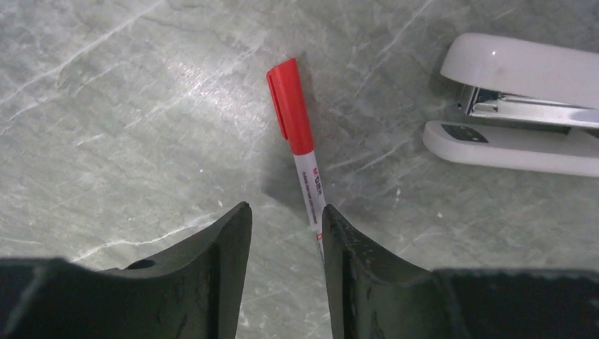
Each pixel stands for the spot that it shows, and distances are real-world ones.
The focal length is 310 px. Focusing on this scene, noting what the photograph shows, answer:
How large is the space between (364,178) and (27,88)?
0.18 metres

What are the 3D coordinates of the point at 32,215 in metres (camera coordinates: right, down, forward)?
(-0.171, 0.028, 0.193)

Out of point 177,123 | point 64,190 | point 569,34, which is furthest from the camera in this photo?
point 64,190

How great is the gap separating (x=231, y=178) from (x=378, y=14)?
0.341 ft

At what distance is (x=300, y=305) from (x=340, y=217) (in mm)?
116

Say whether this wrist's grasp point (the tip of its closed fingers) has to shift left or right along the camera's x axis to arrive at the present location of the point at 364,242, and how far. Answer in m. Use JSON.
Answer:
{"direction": "right", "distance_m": 0.026}

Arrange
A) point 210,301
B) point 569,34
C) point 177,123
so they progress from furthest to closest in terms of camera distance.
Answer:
1. point 177,123
2. point 569,34
3. point 210,301

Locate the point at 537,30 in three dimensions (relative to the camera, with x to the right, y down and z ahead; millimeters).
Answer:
(93, -55, 117)

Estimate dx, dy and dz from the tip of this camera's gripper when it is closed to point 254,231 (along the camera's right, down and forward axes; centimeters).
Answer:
(-2.0, 1.8, 2.9)

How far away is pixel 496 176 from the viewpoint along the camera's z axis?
14.6cm

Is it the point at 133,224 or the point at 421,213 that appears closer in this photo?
the point at 421,213

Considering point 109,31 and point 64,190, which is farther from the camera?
point 64,190

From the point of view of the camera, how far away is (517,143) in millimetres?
114

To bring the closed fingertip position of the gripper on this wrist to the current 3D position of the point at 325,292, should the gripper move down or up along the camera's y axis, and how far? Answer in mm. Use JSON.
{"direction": "down", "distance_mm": 60}

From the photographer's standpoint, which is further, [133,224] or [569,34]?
[133,224]

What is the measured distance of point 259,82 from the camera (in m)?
0.14

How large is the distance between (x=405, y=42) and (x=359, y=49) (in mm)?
19

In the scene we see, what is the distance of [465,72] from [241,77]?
9.0 cm

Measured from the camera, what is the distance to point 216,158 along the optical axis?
15.9 cm

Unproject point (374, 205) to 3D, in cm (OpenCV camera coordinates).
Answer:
(4.0, 1.8, 16.2)

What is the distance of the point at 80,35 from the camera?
137 mm

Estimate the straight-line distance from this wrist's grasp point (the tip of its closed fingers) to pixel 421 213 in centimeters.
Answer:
7.2

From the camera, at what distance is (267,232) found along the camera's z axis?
0.18 metres

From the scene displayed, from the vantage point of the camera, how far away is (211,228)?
4.14 inches

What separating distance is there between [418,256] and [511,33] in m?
0.12

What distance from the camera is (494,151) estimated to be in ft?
0.36

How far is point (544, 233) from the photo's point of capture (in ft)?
0.52
